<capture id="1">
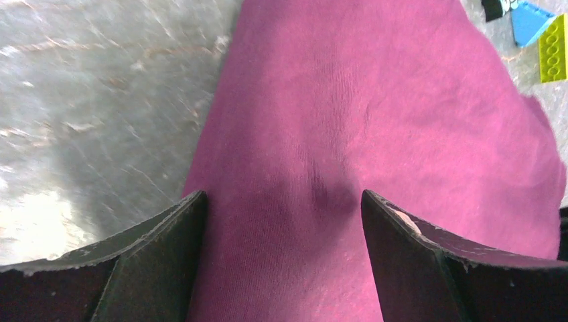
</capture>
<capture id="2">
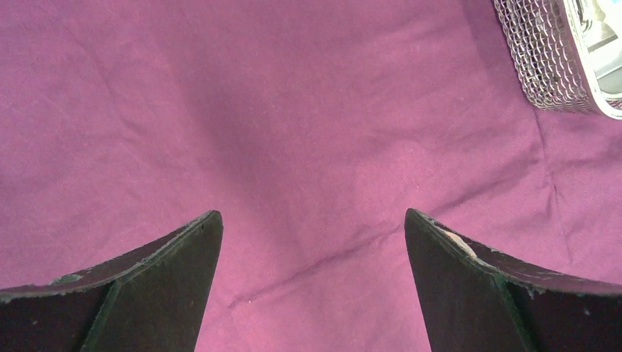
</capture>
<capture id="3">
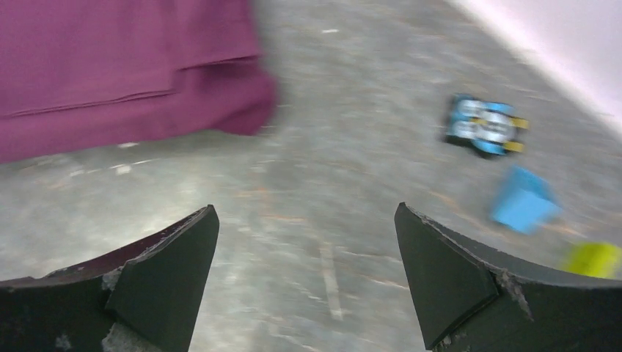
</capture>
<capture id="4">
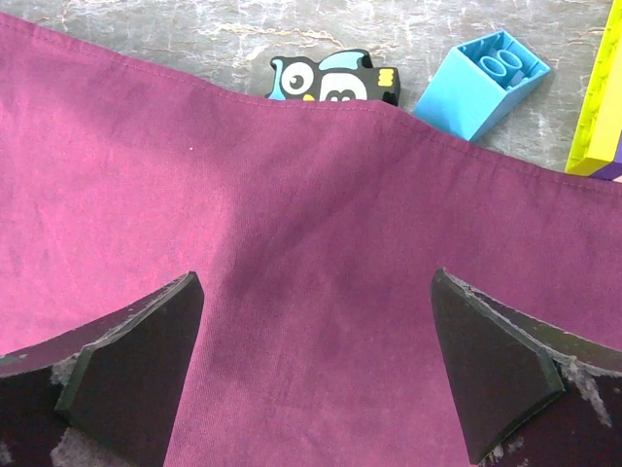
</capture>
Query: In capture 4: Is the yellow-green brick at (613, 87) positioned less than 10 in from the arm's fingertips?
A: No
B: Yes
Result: B
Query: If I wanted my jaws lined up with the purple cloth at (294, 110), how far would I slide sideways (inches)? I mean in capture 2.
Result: 0.6 in to the left.
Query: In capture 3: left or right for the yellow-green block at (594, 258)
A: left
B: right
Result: B
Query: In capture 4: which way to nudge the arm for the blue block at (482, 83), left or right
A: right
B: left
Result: A
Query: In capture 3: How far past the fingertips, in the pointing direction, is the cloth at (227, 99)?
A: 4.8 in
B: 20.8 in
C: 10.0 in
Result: A
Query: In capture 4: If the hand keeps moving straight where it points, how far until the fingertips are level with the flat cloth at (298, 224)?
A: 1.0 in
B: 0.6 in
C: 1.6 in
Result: C
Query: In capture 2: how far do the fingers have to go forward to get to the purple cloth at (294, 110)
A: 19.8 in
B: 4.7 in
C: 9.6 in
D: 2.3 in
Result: B
